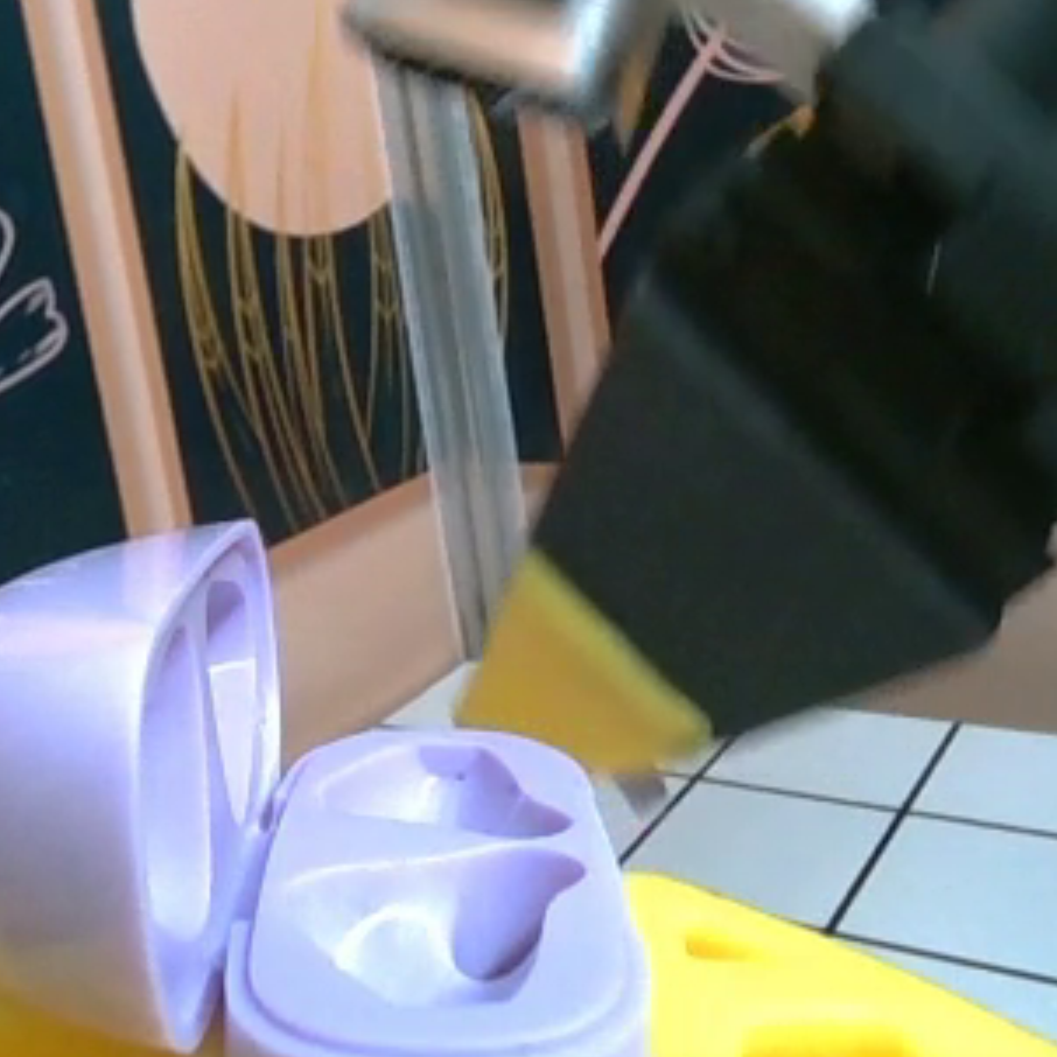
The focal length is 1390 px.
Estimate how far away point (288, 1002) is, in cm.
6.1
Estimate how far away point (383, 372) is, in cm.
85.1
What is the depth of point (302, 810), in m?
0.078
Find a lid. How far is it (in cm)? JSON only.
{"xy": [89, 719], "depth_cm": 6.4}
